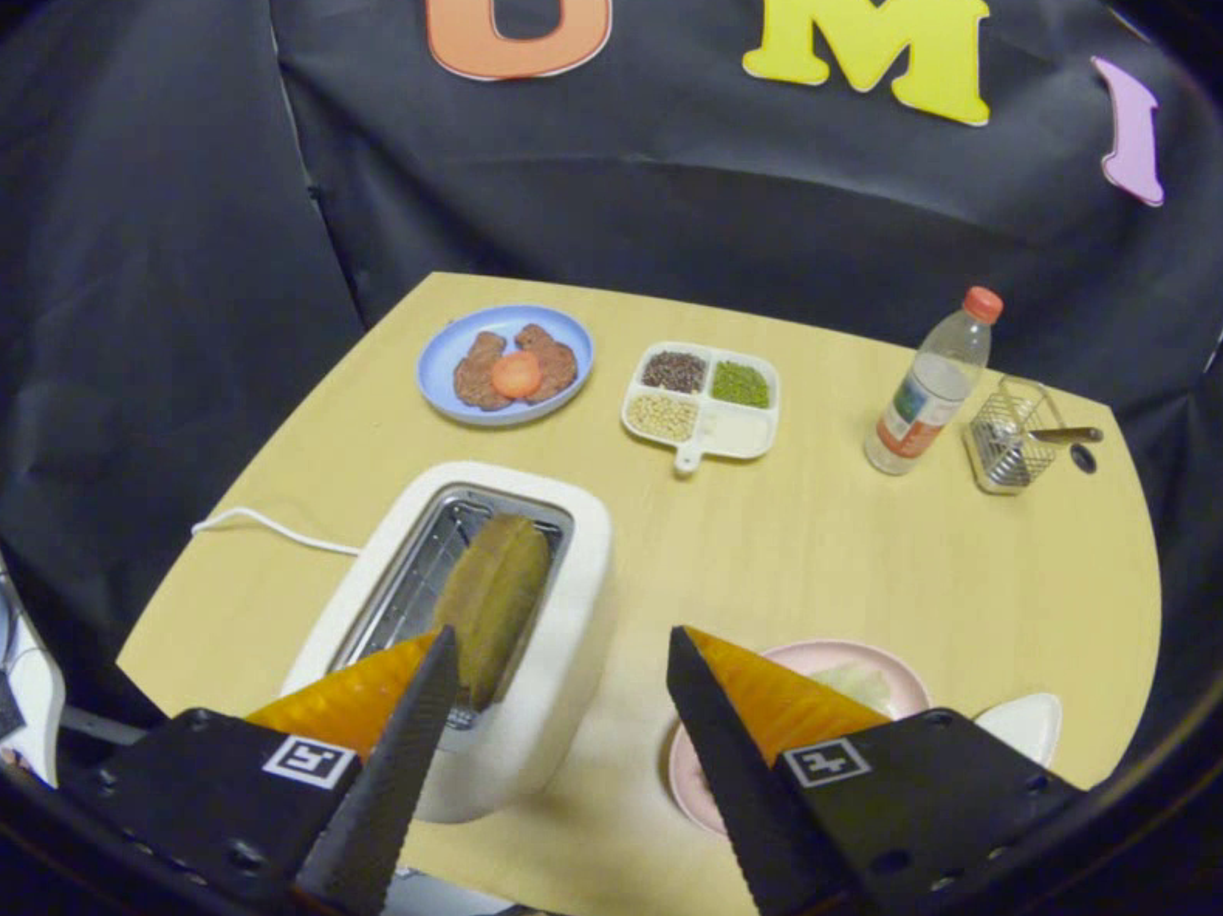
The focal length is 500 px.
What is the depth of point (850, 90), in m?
0.431
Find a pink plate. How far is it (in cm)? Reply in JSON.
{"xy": [811, 655], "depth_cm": 29.9}
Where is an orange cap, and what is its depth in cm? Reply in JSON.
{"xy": [983, 304], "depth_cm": 28.4}
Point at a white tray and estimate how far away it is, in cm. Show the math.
Location: (729, 427)
Opposite edges: (625, 395), (776, 427)
Apparent span = √((776 - 625)² + (427 - 395)²) = 154 px
Physical span ≈ 16.1 cm
Depth = focal length × physical span / apparent span = 500 × 16.1 / 154 = 52.3 cm
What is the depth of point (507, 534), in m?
0.192
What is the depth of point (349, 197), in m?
0.703
